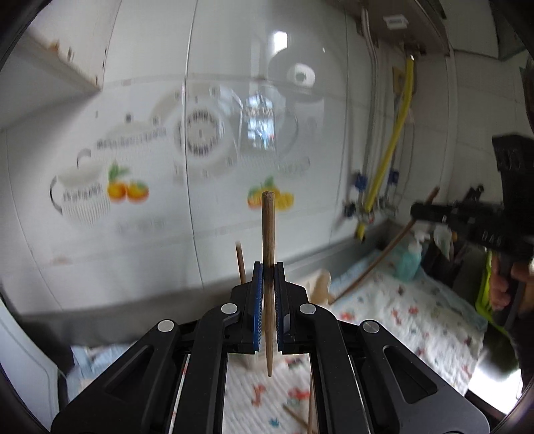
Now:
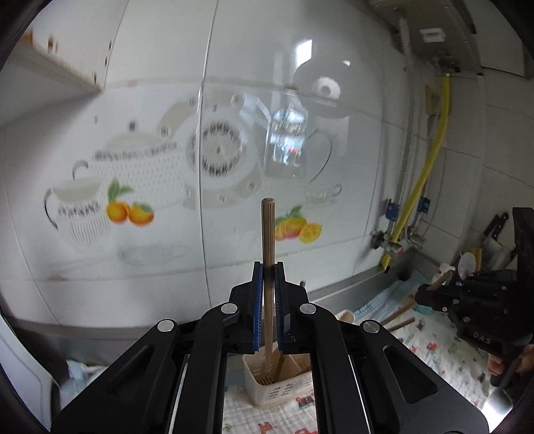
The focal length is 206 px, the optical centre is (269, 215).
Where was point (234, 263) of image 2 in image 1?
[218, 231]
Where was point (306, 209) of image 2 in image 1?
[278, 180]
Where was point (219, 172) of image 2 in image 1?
[201, 152]
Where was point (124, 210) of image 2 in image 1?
[123, 189]
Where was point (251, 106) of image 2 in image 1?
[226, 96]
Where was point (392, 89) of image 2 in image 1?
[357, 73]
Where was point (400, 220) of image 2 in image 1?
[371, 191]
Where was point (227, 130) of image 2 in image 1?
[207, 117]
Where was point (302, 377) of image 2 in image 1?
hidden
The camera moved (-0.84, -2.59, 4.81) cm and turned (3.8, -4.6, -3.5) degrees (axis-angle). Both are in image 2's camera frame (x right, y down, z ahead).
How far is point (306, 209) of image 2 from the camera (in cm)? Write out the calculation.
Match in image 1: (278, 180)
Lens distortion: small
With the camera's turn undone = (278, 180) rotated by (-3.8, 4.6, 3.5) degrees = (296, 195)
Parallax in y = 195 - 209 = -14 px
Pixels from centre = 195 - 215 = -20 px
Depth = (focal length * move down - pixels from centre * move ahead) / parallax = (206 * (-2.59) - (-20) * 4.81) / (-14) = (-533.54 - (-96.2)) / (-14) = -437.34 / (-14) = 31.2 cm
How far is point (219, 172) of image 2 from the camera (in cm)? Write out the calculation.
Match in image 1: (201, 152)
Lens distortion: too large to triangulate
Depth by eye: about 24.3 cm
